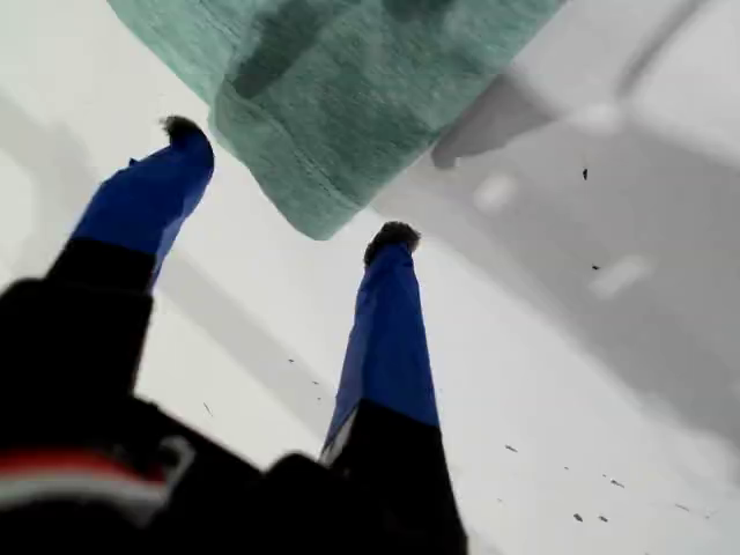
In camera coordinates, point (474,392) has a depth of 19.6 cm.
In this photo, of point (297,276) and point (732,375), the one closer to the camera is point (732,375).
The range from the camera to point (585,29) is 11.7 cm.
